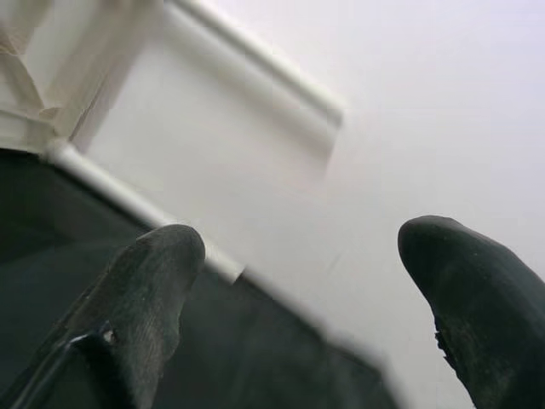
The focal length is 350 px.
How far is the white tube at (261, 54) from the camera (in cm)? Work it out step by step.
Actual size ~ 3.3 cm
Edge pixels: (255, 64), (267, 47)
Apparent size = sqrt((267 - 255)**2 + (64 - 47)**2) = 21 px
Distance from the camera = focal length * actual size / apparent size = 350 * 3.3 / 21 = 55.0 cm
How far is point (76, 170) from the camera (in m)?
0.566
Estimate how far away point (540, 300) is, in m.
0.061
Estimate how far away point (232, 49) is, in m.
0.575
